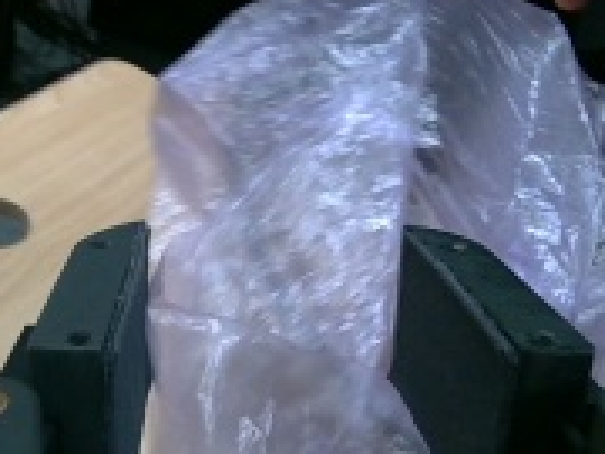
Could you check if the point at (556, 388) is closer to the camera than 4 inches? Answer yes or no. yes
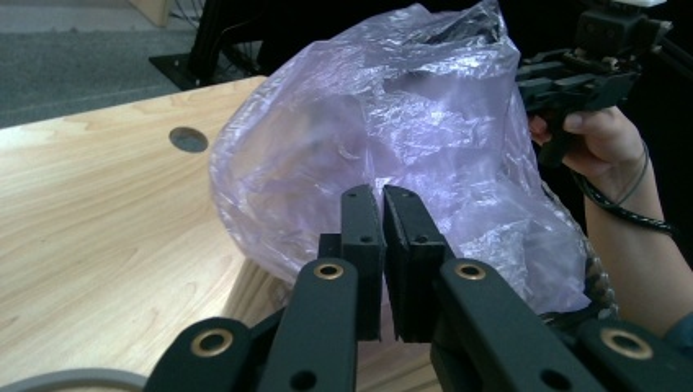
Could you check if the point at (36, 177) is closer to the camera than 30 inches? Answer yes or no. yes
